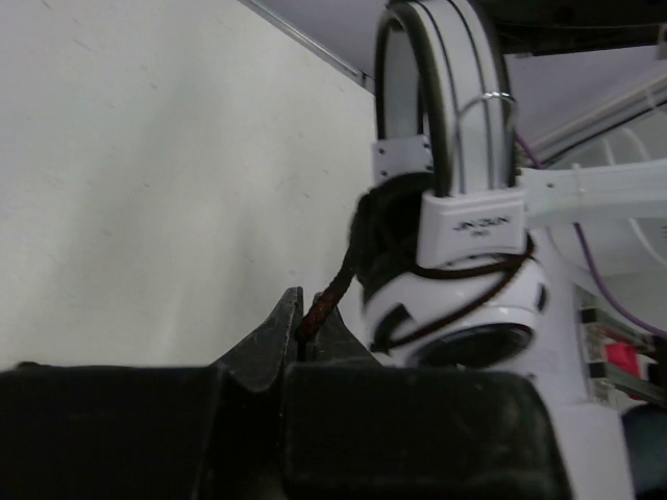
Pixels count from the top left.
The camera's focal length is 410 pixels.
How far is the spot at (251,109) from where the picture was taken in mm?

477

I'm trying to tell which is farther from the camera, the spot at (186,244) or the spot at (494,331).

spot at (186,244)

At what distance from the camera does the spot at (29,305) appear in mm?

298

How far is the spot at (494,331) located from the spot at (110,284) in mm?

291

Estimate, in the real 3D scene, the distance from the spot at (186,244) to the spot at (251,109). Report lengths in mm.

191

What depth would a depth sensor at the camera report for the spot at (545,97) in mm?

691

